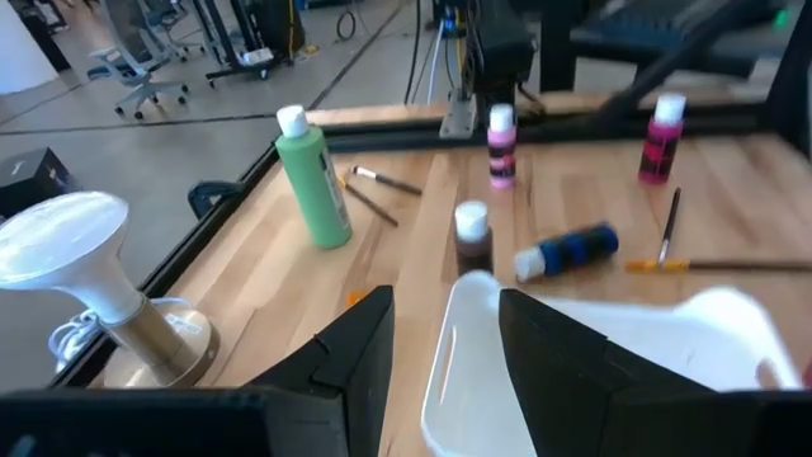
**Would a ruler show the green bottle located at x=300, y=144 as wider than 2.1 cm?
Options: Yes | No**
Yes

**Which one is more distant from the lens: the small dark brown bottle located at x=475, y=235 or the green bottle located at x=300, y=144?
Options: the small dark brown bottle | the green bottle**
the green bottle

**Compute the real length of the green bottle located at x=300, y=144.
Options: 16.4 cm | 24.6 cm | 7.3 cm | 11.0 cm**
16.4 cm

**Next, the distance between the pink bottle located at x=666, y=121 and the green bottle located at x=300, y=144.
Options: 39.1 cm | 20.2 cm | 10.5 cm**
39.1 cm

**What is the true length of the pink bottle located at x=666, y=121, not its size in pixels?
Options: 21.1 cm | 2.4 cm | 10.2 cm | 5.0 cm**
10.2 cm

